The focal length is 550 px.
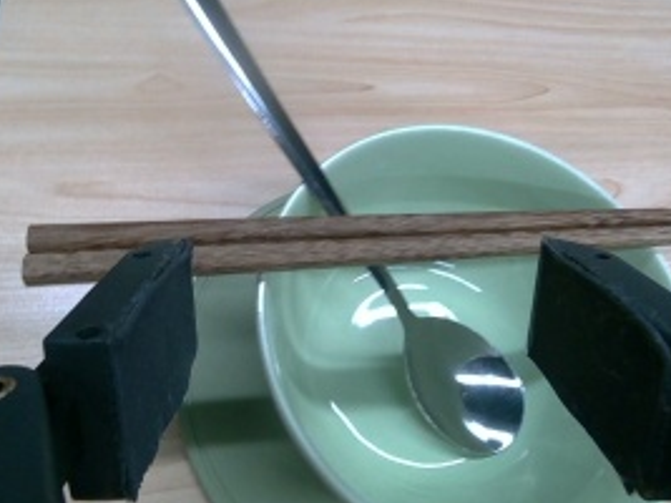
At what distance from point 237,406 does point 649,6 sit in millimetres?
351

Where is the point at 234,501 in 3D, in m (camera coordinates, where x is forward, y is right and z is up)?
(0.172, -0.032, -0.079)

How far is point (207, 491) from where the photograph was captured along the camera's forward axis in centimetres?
17.3

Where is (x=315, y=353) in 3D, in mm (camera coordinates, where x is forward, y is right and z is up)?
(188, -7, -35)

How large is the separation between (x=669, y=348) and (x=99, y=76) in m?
0.248

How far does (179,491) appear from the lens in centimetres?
17.3

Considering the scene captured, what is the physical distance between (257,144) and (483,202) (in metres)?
0.106

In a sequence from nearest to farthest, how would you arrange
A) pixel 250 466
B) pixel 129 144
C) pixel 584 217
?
pixel 584 217 < pixel 250 466 < pixel 129 144

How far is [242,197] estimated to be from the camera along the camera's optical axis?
0.751 ft

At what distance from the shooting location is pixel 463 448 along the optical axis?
0.595 feet

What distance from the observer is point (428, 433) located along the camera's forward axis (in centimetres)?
18.4

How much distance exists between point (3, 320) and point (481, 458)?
0.562ft

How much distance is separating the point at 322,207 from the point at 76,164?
0.408ft

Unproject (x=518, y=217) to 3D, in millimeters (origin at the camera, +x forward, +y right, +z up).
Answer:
(150, 50, 9)

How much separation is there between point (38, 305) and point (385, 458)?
13.3cm

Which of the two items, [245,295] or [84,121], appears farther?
[84,121]

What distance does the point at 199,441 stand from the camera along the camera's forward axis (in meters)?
0.179

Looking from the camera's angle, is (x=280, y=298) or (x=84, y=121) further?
(x=84, y=121)

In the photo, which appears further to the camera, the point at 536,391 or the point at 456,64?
the point at 456,64

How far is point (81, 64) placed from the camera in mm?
245

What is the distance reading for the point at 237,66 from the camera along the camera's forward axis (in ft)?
0.447

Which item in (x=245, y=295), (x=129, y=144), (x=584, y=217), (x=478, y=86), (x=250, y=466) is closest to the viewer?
(x=584, y=217)

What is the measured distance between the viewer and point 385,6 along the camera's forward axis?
0.303 m
